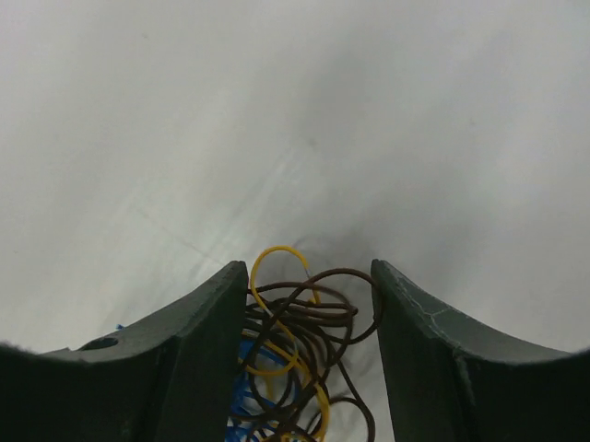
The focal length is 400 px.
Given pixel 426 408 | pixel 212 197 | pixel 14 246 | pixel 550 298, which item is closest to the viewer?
pixel 426 408

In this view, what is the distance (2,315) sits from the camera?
18.9 centimetres

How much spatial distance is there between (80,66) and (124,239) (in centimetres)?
7.9

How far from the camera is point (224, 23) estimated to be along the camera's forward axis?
164 millimetres

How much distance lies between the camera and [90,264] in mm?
179

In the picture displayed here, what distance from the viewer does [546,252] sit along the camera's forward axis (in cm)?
13.9

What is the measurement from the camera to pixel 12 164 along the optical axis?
18.6 cm

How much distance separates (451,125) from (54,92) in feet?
0.559

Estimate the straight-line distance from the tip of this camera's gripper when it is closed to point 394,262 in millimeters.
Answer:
33

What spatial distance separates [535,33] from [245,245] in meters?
0.134

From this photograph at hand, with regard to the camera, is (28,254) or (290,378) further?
(28,254)

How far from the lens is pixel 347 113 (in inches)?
6.06

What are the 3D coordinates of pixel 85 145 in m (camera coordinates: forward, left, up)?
(0.178, 0.092, 0.033)

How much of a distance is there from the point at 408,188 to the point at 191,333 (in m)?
0.099

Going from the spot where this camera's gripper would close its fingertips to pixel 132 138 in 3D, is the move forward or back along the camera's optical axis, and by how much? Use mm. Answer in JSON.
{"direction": "forward", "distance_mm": 24}

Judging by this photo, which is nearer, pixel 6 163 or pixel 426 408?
pixel 426 408

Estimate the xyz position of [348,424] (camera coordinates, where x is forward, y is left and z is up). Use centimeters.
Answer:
(15.5, -2.1, -8.0)

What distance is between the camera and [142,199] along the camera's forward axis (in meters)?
0.173

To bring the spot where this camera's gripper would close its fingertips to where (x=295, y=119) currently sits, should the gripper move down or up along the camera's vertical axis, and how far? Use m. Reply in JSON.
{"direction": "up", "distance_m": 0.058}

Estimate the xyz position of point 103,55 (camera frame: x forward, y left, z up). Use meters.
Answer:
(0.176, 0.083, 0.072)

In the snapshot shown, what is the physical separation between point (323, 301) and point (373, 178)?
0.170 feet

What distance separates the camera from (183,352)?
78 millimetres

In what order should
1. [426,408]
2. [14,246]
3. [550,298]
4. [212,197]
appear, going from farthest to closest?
[14,246] > [212,197] > [550,298] > [426,408]

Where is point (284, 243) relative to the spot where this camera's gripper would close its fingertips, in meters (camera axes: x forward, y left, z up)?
(0.010, 0.009, 0.008)

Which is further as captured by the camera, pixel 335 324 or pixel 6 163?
pixel 6 163

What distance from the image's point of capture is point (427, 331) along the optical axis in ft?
0.264

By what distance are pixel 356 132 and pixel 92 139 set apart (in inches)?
4.52
